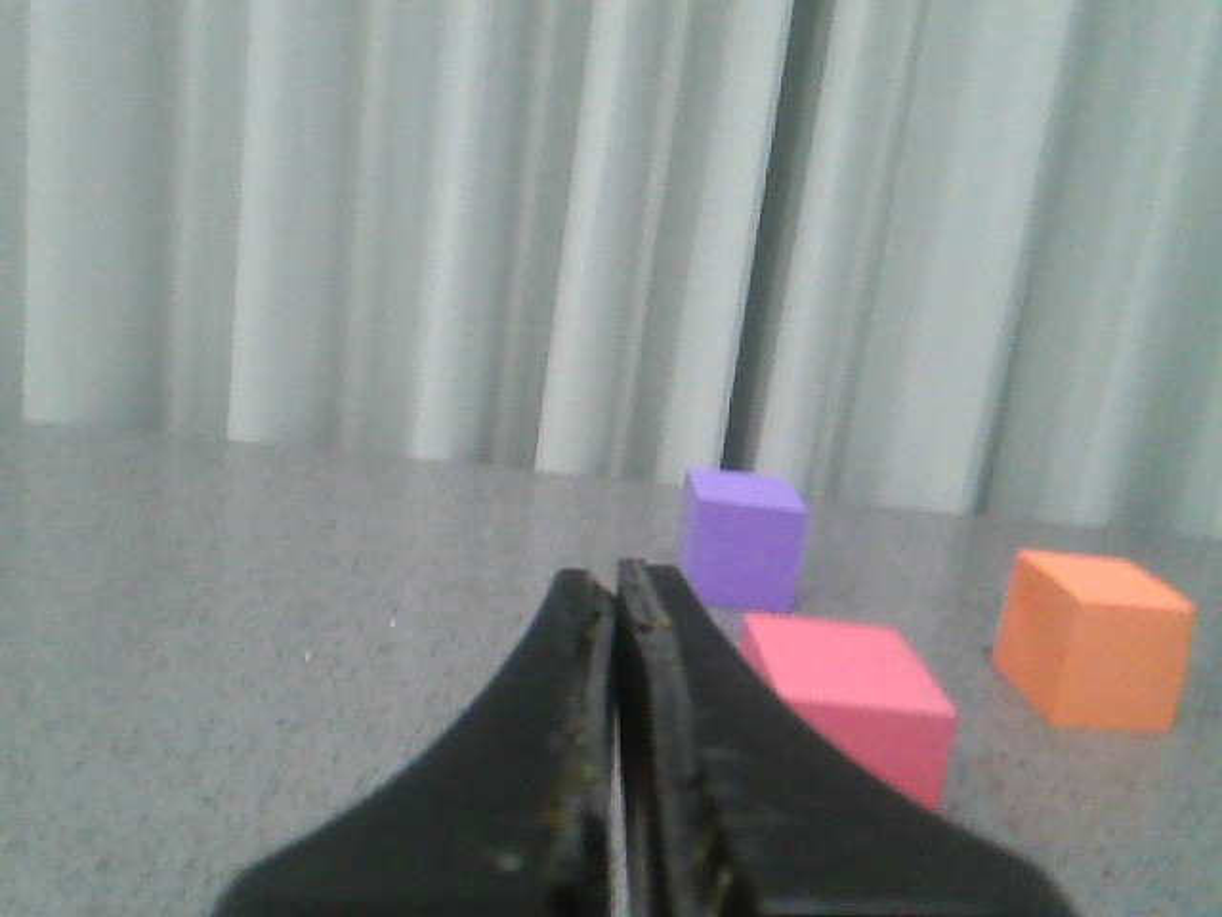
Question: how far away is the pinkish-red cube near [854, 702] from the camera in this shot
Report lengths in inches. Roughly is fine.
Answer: 12 inches

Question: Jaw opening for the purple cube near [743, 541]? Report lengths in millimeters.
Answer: 66 millimeters

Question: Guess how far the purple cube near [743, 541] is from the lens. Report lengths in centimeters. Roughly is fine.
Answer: 51 centimeters

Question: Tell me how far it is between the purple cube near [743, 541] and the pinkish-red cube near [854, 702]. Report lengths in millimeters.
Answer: 206 millimeters

